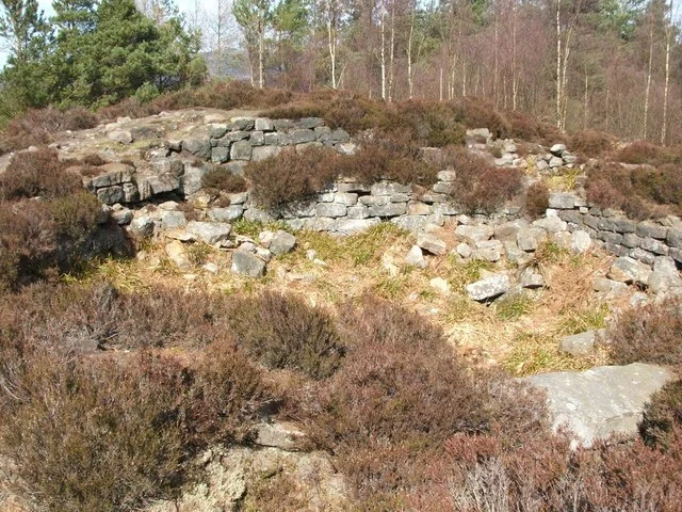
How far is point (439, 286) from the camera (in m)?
7.406
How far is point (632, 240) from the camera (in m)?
7.689
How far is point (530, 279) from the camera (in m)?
7.156
